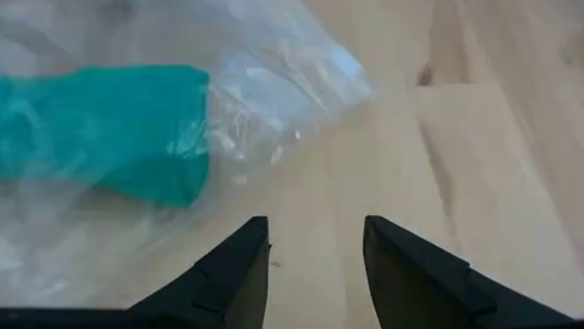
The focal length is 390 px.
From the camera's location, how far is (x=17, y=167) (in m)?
0.135

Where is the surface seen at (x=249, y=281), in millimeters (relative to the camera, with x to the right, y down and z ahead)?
(-8, 23, 75)

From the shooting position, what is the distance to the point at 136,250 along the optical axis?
14.5cm

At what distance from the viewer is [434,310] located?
0.066 metres

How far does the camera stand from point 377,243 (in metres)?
0.090

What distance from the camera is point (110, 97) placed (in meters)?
0.139

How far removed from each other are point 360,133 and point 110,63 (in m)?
0.127

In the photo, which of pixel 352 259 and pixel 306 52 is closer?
pixel 352 259

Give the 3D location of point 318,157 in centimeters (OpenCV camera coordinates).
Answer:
(1.1, -0.3, 16.8)

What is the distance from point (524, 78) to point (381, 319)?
15.8 centimetres

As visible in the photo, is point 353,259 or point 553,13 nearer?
point 353,259

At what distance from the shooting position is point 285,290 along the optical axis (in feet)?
0.462

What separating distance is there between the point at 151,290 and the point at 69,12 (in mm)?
161

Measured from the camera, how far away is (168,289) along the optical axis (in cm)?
6.5

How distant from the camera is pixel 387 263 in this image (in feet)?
0.279

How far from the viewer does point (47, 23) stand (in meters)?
0.201

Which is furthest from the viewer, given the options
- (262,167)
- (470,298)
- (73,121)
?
(262,167)

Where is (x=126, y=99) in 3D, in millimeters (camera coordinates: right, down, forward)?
(-60, -23, 139)

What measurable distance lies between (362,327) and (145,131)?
0.334 feet

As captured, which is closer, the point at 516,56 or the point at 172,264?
the point at 172,264

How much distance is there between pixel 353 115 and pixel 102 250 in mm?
120

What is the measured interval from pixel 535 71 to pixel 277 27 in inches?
5.08

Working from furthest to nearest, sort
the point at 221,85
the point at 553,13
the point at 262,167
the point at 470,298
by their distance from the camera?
the point at 553,13 → the point at 221,85 → the point at 262,167 → the point at 470,298
